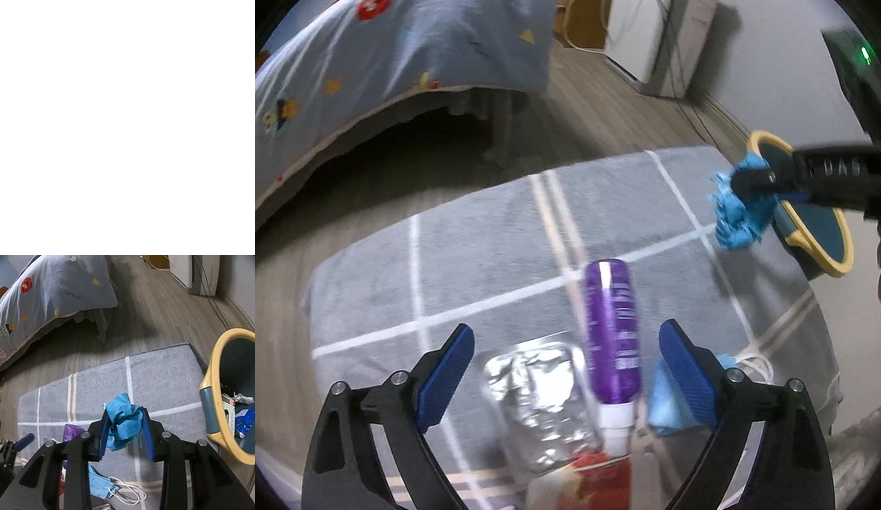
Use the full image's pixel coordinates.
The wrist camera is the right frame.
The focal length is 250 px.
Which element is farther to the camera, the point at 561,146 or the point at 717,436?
the point at 561,146

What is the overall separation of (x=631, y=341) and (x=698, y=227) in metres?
0.137

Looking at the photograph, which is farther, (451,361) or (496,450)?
(496,450)

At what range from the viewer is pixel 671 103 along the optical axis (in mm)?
787

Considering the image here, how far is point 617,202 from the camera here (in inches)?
8.45

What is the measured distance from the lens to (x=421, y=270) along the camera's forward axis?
0.563ft

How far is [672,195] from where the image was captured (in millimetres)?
225

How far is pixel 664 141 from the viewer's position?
2.109ft

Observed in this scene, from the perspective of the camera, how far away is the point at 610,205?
213mm

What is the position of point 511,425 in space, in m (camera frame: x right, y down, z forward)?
(-0.035, 0.106, 0.126)

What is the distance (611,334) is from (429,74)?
46.9cm

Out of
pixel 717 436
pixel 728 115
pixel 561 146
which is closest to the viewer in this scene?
pixel 717 436

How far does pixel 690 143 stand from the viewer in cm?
66.0

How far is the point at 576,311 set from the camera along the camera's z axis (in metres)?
0.170

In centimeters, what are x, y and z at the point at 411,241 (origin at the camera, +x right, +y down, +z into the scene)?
(-13.4, -1.2, 18.2)

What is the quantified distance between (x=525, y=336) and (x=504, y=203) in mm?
111

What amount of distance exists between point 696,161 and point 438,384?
31.2 centimetres
